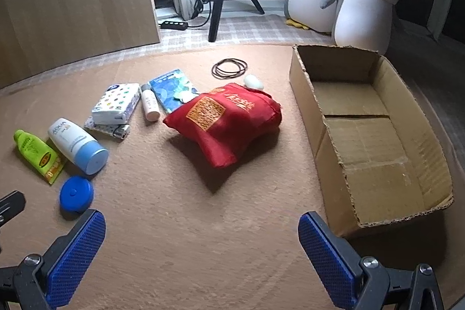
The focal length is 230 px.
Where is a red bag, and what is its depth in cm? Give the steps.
Location: (224, 122)
Edges: (193, 142), (272, 98)
Size in pixels = √((272 - 193)² + (142 - 98)²) = 90 px
Physical size ≈ 10.7 cm
Depth = focal length · physical size / size in pixels = 230 · 10.7 / 90 = 27.3 cm
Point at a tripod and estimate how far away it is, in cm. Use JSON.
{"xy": [218, 10], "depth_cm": 40.0}
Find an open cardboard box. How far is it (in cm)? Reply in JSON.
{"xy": [367, 129], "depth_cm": 26.2}
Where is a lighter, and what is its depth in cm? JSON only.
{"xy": [121, 131], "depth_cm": 30.8}
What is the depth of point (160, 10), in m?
0.524
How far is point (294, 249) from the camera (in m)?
0.202
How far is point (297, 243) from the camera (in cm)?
20.5
